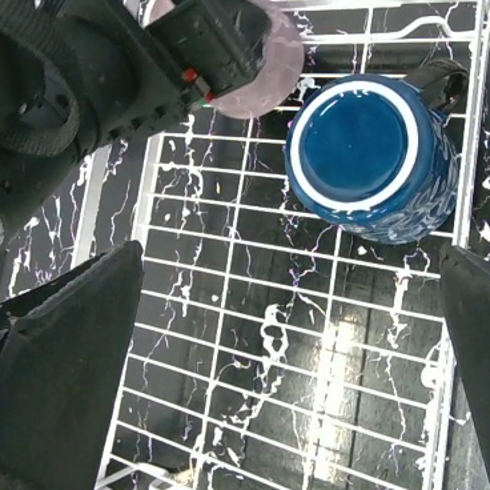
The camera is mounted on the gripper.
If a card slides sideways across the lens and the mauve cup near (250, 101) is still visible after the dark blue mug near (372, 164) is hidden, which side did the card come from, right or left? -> Right
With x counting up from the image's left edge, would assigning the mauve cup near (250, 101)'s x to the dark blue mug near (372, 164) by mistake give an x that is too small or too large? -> Too small
